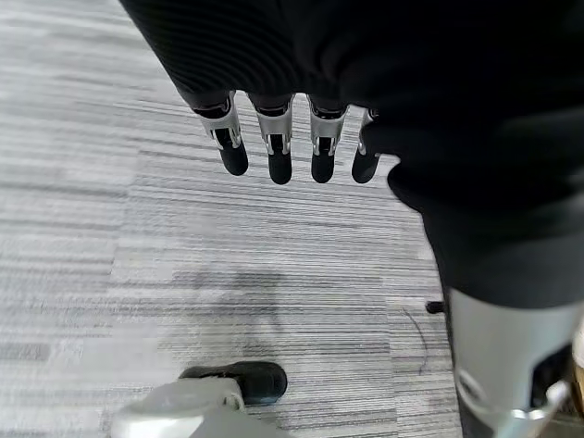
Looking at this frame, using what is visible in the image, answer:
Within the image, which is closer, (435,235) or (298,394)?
(435,235)

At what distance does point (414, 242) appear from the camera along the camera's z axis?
2.149 feet

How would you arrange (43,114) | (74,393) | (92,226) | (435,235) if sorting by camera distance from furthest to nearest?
1. (43,114)
2. (92,226)
3. (74,393)
4. (435,235)

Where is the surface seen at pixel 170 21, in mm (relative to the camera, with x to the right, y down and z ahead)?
(-28, -46, 71)

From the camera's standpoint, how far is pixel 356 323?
0.568 m

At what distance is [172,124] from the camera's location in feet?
2.163

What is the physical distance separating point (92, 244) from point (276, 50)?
1.974ft

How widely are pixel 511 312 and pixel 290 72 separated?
3.10 inches

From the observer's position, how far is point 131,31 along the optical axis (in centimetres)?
73.5

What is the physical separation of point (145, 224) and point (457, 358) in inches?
23.42

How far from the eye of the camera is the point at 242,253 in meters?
0.581

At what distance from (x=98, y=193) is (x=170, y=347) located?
32.8 cm

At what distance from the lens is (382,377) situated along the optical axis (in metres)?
0.541

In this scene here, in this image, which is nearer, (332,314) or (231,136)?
(231,136)

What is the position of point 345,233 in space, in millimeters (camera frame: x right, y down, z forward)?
(118, 33, 634)

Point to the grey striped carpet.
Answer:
(105, 230)

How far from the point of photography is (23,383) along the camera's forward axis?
17.77 inches

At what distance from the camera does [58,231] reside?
0.541m
